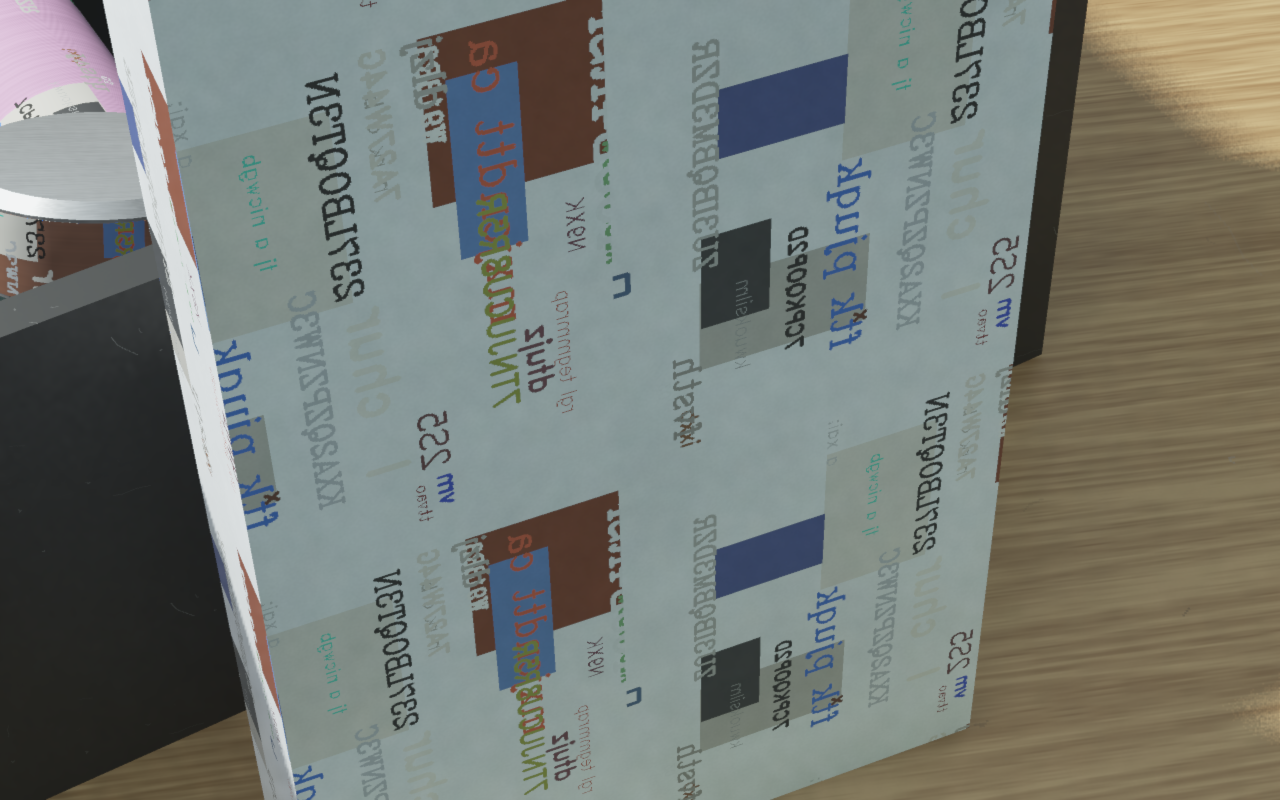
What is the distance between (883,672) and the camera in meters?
0.696

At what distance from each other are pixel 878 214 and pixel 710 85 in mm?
65

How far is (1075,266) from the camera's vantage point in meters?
0.874

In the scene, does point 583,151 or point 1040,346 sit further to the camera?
point 1040,346

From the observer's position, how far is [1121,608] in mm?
764

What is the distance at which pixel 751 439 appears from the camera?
0.609 metres

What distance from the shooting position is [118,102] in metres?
0.840

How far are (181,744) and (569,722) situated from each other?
0.461 ft

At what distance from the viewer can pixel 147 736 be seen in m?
0.727

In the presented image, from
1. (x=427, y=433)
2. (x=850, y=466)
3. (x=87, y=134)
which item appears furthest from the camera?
(x=87, y=134)

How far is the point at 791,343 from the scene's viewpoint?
1.941 ft

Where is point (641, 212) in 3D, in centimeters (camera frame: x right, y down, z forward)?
(0.0, -4.0, 54.4)

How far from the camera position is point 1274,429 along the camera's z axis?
817 millimetres

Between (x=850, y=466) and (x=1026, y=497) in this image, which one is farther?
(x=1026, y=497)

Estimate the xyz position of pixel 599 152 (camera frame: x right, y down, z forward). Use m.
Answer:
(-0.008, -0.052, 0.528)

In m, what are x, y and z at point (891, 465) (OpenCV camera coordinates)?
(0.063, 0.016, 0.637)

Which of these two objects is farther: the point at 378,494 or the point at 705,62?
the point at 378,494

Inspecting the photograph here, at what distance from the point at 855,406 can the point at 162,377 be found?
6.92 inches

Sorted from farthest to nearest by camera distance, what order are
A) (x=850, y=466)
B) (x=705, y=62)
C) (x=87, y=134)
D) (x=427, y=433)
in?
(x=87, y=134)
(x=850, y=466)
(x=427, y=433)
(x=705, y=62)

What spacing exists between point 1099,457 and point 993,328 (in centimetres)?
20.4

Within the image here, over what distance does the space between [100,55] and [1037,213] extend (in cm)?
32.3

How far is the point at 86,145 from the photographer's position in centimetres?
74.9

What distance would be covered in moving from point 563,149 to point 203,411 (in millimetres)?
110
